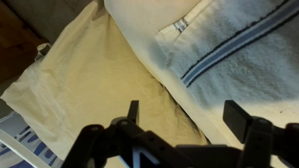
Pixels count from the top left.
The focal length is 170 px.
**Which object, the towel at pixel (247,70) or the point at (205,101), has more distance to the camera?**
point at (205,101)

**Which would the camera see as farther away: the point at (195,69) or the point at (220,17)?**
point at (195,69)

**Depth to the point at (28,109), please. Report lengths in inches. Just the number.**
17.7

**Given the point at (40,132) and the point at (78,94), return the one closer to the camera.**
point at (78,94)

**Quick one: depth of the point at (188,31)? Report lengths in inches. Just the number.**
7.5

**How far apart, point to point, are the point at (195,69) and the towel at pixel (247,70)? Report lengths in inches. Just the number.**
2.3

